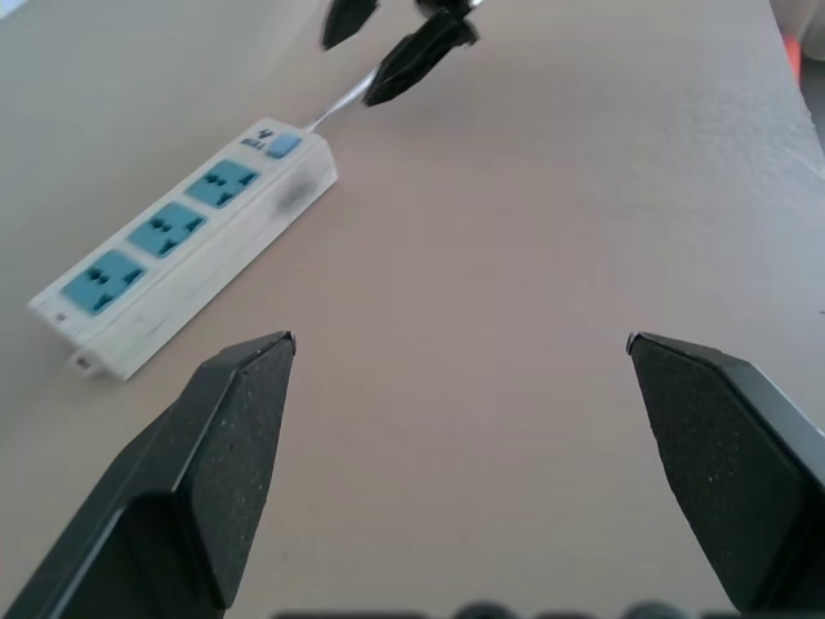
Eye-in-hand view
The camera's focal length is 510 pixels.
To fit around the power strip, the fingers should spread 0.06 metres.
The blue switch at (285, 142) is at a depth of 0.31 metres.
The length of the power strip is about 0.18 metres.
